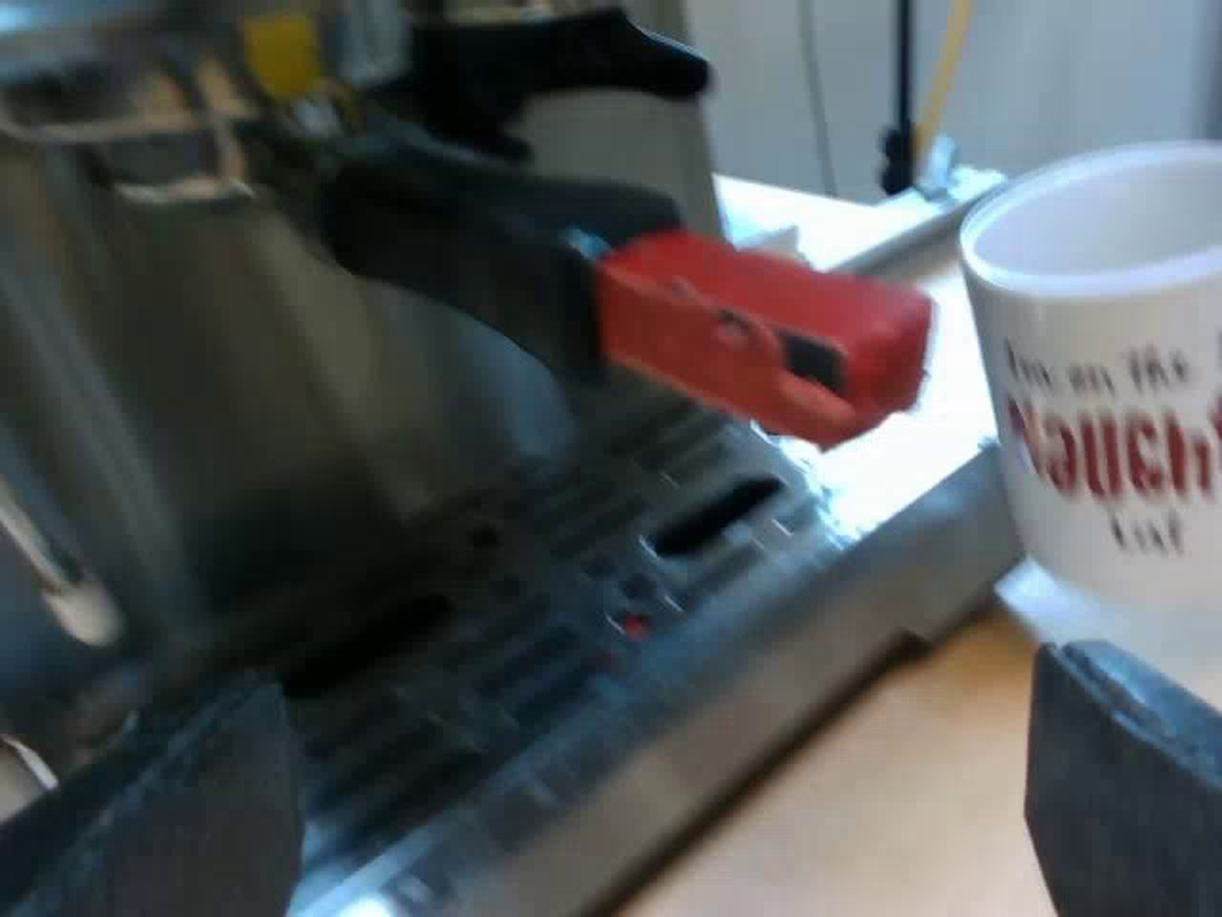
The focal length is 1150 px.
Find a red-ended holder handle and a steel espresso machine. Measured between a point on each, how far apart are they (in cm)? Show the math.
Red-ended holder handle: at (808, 352), depth ≈ 14.6 cm
Steel espresso machine: at (413, 411), depth ≈ 37.7 cm
Difference across the image ≈ 9.3 cm
Depth difference = 37.7 - 14.6 = 23.1 cm
Straight-line distance = sqrt(difference across the image^2 + depth difference^2) = sqrt(9.3^2 + 23.1^2) = 24.9 cm
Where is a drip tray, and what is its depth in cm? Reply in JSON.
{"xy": [527, 696], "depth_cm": 30.7}
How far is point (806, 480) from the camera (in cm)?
38.1
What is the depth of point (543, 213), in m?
0.18
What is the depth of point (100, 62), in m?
0.19
